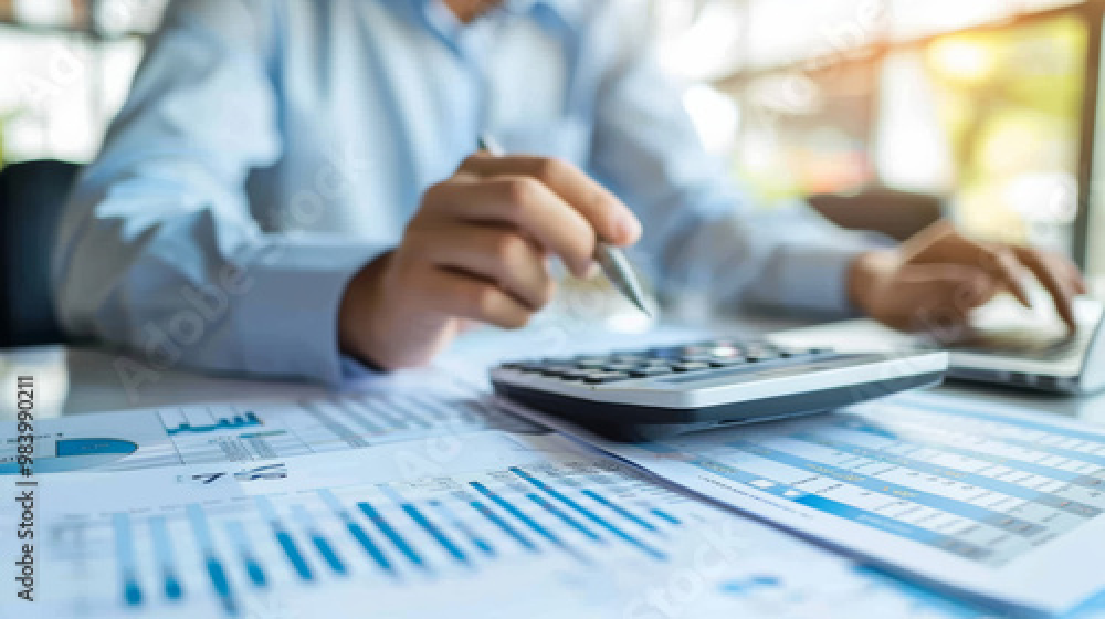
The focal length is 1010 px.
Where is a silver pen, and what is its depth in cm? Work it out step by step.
Pixel: (602, 250)
Edge pixels: (482, 133), (650, 315)
Span in the image = √((650 - 482)² + (315 - 133)²) = 248 px
Real span ≈ 10.6 cm
Distance from the camera = focal length × real span / span in the image = 1010 × 10.6 / 248 = 43.2 cm
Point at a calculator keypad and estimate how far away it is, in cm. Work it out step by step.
Pixel: (664, 361)
Edge pixels: (507, 368), (829, 350)
Span in the image = √((829 - 507)² + (368 - 350)²) = 323 px
Real span ≈ 13.1 cm
Distance from the camera = focal length × real span / span in the image = 1010 × 13.1 / 323 = 41.0 cm
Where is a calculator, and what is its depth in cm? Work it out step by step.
Pixel: (708, 383)
Edge pixels: (500, 392), (946, 365)
Span in the image = √((946 - 500)² + (392 - 365)²) = 447 px
Real span ≈ 16.6 cm
Distance from the camera = focal length × real span / span in the image = 1010 × 16.6 / 447 = 37.5 cm
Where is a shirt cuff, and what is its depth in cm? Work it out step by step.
Pixel: (299, 308)
Edge pixels: (275, 374), (321, 239)
Span in the image = √((321 - 275)² + (374 - 239)²) = 143 px
Real span ≈ 6.8 cm
Distance from the camera = focal length × real span / span in the image = 1010 × 6.8 / 143 = 48.0 cm
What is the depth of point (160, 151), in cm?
60.1
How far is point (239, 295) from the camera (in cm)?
49.8
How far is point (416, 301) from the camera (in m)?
0.45
